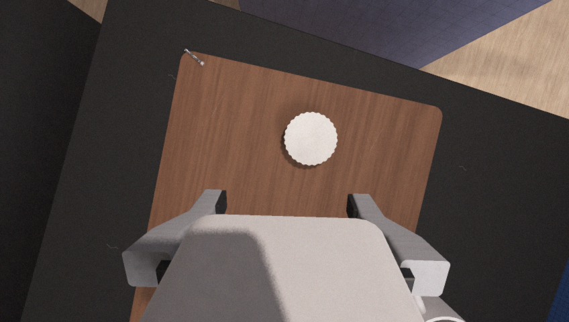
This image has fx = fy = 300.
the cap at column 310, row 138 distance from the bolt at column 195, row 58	157 millimeters
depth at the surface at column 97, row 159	344 millimeters
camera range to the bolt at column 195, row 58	337 millimeters
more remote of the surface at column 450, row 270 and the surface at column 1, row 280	the surface at column 1, row 280
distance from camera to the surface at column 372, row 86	350 millimeters
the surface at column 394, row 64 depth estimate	350 millimeters
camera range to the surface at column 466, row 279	368 millimeters
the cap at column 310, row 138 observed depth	329 millimeters
